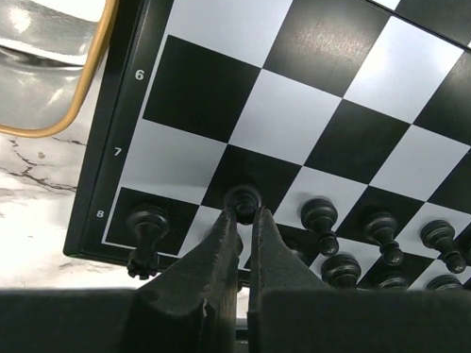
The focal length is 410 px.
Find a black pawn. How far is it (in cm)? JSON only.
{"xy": [437, 233], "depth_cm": 18.9}
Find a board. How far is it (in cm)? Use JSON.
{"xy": [414, 75], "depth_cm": 14.3}
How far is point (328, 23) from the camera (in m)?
0.128
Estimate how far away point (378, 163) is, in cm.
16.6
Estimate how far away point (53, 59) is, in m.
0.137
